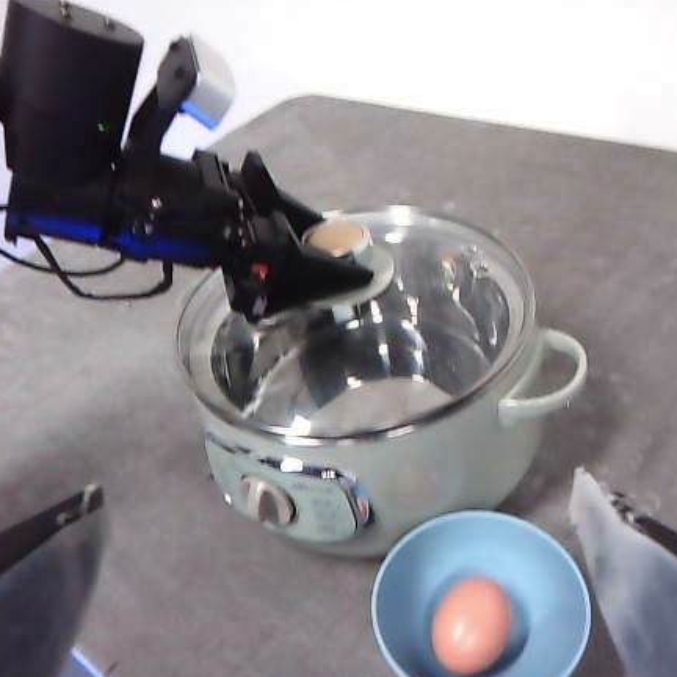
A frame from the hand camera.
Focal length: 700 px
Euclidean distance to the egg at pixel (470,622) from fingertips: 30 cm
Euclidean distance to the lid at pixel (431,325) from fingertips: 44 cm
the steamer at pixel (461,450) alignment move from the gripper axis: right: 7 cm, down: 12 cm
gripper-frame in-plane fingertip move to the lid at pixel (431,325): right: 7 cm, down: 10 cm
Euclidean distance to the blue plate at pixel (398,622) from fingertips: 31 cm
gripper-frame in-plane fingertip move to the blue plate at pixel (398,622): right: 3 cm, down: 22 cm
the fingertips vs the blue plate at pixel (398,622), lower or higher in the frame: higher
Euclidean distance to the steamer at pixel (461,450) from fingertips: 29 cm
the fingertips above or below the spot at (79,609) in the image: above
